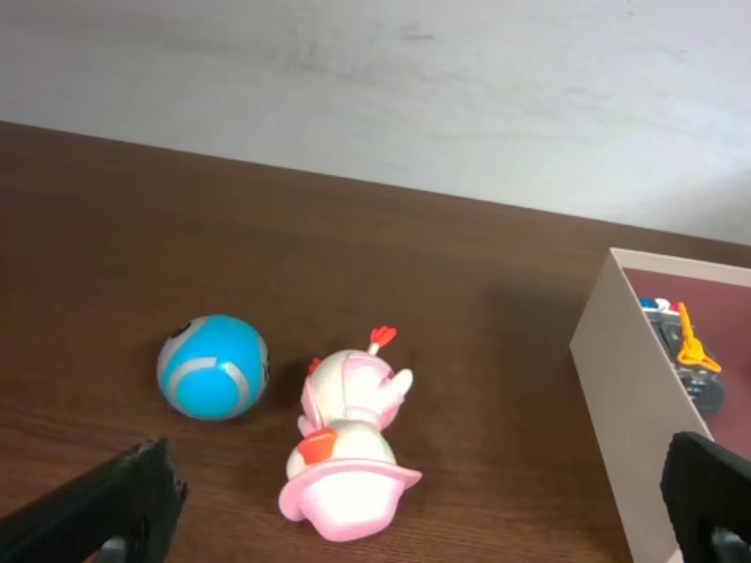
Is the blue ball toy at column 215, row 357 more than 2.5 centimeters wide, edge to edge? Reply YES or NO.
YES.
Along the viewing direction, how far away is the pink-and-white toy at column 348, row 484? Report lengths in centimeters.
22.7 centimeters.
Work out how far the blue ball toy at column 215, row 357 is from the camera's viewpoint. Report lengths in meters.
0.265 meters.
